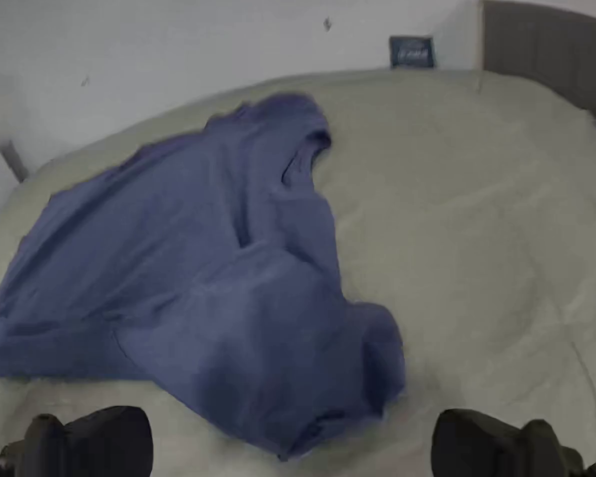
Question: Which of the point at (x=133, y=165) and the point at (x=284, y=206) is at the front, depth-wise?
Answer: The point at (x=284, y=206).

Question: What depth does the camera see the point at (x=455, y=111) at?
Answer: 444 millimeters.

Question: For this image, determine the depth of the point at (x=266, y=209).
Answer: 278 millimeters.

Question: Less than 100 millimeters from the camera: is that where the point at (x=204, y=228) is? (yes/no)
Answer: No.

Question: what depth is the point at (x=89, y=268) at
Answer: 278 millimeters.

